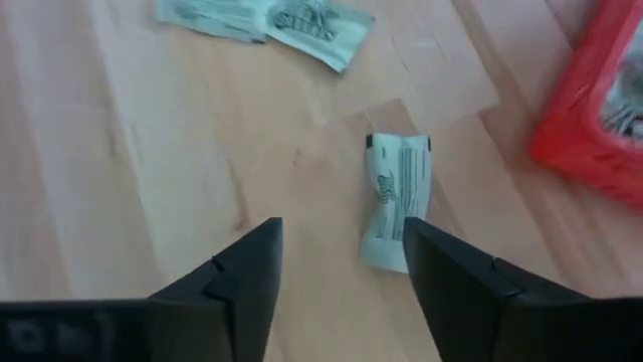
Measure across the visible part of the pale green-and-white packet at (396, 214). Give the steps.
Real span ≈ 5.9 cm
Edge pixels: (394, 269), (399, 137)
Apparent span = sqrt((399 - 394)^2 + (269 - 137)^2) = 132 px
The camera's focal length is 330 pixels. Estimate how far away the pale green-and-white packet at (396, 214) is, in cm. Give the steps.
Distance from the camera = focal length * real span / apparent span = 330 * 5.9 / 132 = 14.8 cm
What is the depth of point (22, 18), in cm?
17.5
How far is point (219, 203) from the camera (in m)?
0.152
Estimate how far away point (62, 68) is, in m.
0.169
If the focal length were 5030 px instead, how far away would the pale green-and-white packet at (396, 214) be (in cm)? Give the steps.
Distance from the camera = focal length * real span / apparent span = 5030 * 5.9 / 132 = 224.8 cm
